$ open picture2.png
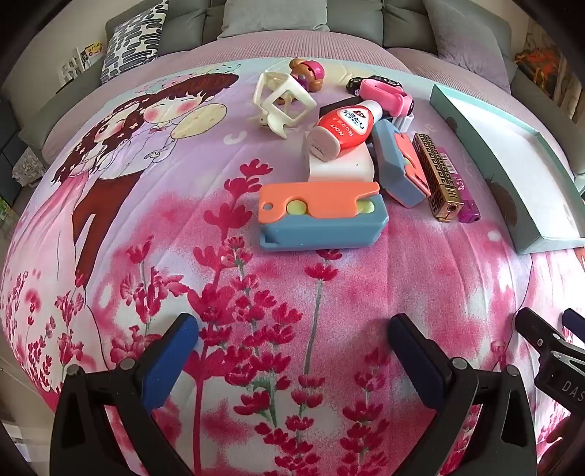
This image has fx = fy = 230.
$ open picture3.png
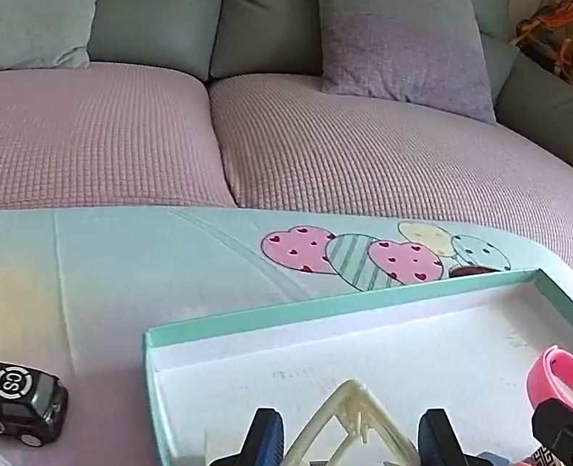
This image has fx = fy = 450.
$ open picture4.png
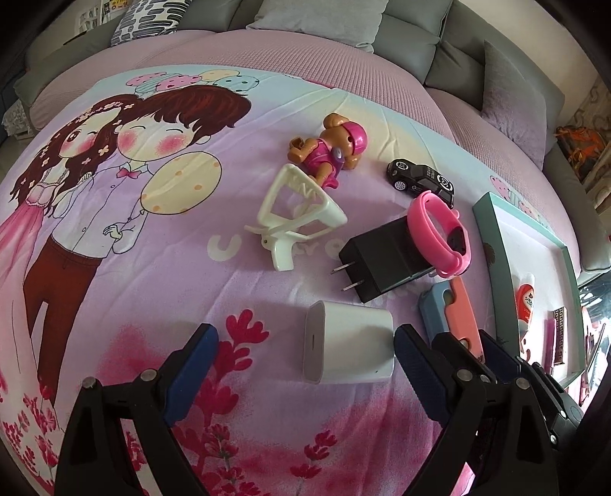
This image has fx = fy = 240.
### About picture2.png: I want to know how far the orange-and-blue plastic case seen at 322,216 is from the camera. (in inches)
The orange-and-blue plastic case seen at 322,216 sits about 4 inches away.

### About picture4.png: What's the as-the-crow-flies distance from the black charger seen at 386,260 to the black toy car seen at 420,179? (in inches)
Straight line: 4 inches.

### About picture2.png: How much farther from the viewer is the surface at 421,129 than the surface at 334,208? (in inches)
Depth difference is 3 inches.

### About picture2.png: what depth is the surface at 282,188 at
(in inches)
It's 5 inches away.

